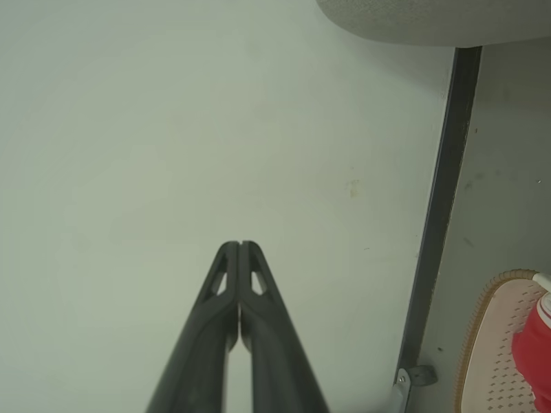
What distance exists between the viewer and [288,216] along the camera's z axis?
2.121 ft

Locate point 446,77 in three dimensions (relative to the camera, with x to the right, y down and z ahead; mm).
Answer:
(292, -219, 618)

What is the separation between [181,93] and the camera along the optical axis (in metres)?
0.538

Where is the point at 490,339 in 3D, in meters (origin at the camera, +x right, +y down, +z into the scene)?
(0.297, 0.182, 0.462)

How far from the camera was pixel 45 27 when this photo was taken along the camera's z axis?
47.2 cm

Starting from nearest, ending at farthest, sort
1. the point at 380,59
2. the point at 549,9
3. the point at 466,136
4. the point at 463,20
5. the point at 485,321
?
the point at 549,9 < the point at 463,20 < the point at 485,321 < the point at 380,59 < the point at 466,136

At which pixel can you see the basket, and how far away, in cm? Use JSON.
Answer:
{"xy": [490, 353], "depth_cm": 46.9}

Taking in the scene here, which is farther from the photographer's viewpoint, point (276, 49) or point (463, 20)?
point (276, 49)

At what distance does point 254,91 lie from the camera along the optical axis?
561 millimetres

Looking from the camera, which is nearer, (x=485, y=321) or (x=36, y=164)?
(x=485, y=321)

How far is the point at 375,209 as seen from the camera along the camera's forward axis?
67.9cm

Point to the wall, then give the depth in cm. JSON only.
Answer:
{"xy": [234, 180], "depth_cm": 60.2}

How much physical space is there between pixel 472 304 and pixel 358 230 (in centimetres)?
26.3

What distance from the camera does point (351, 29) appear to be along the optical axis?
1.539ft

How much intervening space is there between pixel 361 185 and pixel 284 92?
22.2 cm

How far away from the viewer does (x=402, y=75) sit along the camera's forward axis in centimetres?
60.0

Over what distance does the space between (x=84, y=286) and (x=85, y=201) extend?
0.174 metres

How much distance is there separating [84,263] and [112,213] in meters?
0.116

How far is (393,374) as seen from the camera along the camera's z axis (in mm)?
851
